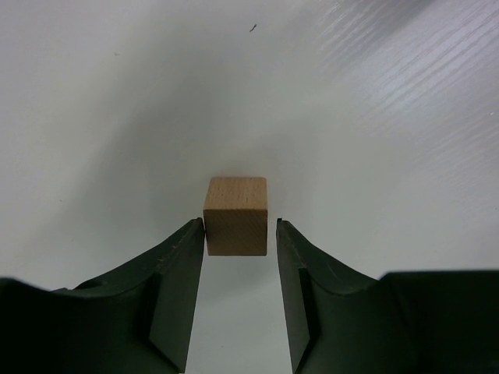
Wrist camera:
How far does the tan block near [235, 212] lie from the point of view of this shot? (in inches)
I'd say 5 in.

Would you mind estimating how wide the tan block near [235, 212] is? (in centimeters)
About 3 cm, judging by the image.

